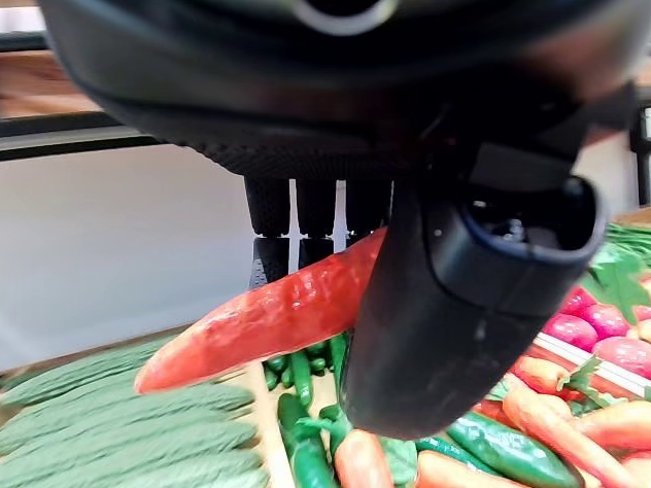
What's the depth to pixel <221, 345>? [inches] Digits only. 3.8
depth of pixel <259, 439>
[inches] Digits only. 13.6
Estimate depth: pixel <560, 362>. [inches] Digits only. 13.5
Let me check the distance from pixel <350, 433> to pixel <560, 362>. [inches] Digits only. 10.1
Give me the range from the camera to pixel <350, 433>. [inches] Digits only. 11.9
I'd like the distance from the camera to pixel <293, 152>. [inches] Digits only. 2.5
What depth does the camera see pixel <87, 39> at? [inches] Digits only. 1.6
